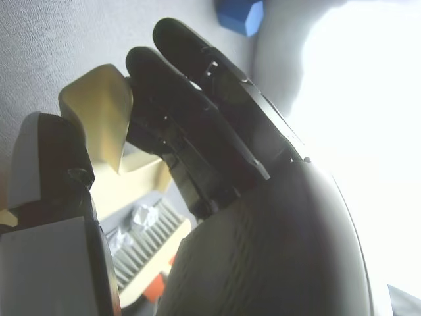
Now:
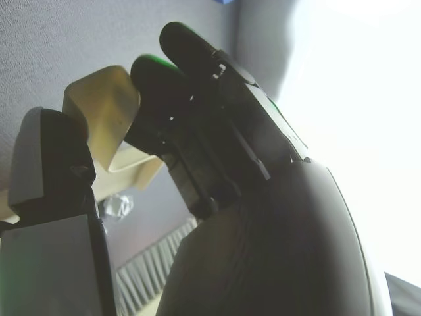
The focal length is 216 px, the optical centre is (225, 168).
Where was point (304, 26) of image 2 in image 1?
[317, 51]
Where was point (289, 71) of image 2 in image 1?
[302, 91]
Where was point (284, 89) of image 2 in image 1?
[297, 106]
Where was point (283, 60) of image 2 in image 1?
[297, 81]
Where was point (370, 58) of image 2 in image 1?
[379, 80]
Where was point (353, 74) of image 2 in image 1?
[363, 94]
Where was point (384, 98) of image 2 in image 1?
[393, 117]
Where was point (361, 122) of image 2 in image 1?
[371, 138]
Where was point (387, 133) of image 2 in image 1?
[396, 149]
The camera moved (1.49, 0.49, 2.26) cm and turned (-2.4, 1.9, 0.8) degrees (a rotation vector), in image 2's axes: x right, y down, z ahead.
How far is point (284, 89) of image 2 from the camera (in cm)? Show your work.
Match in image 1: (297, 106)
Lens distortion: small
Corrected for the turn = (297, 106) rotated by (2.4, -1.9, -0.8) degrees = (289, 96)
Shift in y = 96 - 89 = 7 px, too small to triangulate
Estimated depth ≈ 35.5 cm
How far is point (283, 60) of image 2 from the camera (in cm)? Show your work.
Match in image 1: (297, 81)
Lens distortion: small
Corrected for the turn = (297, 81) rotated by (2.4, -1.9, -0.8) degrees = (289, 70)
Shift in y = 70 - 60 = 10 px
Pixels from centre = 70 - 168 = -98 px
Depth = (focal length · move down - pixels from centre · move ahead) / shift = (216 · 0.49 - (-98) · 2.26) / 10 = (105.84 - (-221.48)) / 10 = 327.32 / 10 = 32.7 cm
